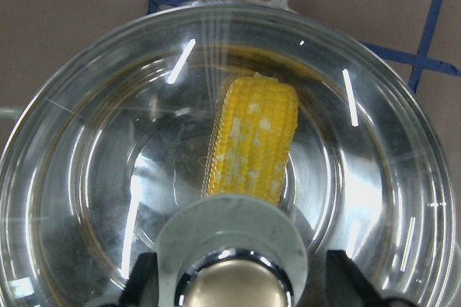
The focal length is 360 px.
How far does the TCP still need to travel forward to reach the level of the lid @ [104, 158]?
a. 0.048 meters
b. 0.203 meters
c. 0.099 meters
c
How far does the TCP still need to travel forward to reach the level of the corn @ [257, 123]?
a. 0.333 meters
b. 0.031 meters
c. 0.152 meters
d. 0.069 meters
d
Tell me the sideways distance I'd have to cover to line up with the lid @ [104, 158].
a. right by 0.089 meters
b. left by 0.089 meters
b
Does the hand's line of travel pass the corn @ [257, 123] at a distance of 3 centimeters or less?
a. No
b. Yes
a
